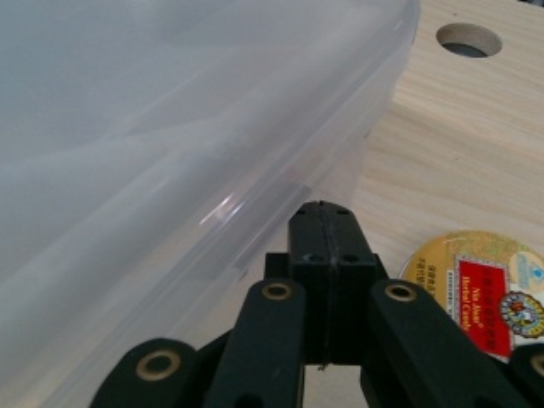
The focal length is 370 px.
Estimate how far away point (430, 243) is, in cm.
15.9
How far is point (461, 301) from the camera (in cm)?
14.5
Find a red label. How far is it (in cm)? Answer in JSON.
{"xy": [481, 277], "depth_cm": 15.0}
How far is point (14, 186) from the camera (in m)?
0.203
